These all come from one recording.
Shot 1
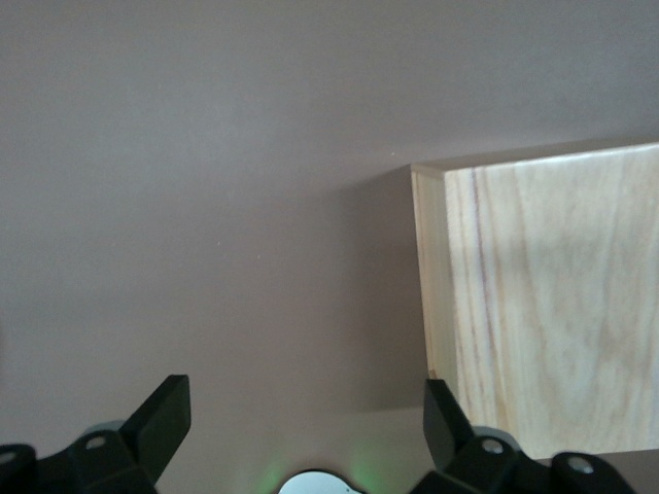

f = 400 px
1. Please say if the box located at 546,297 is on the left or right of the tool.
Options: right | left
right
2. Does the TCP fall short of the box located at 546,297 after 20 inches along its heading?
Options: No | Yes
No
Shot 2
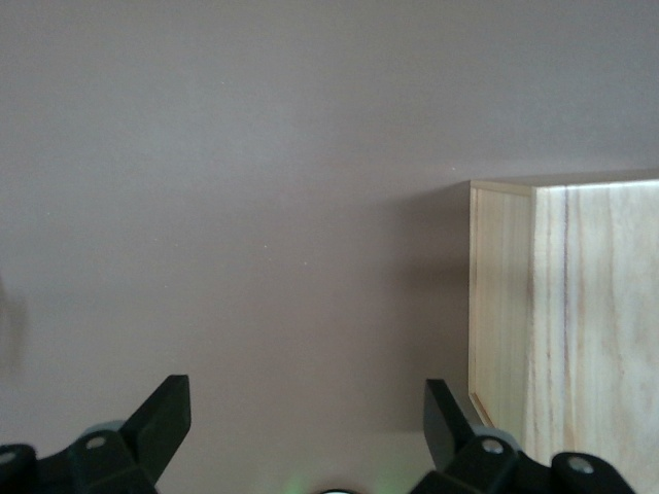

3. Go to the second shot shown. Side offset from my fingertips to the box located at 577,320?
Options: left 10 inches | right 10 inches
right 10 inches
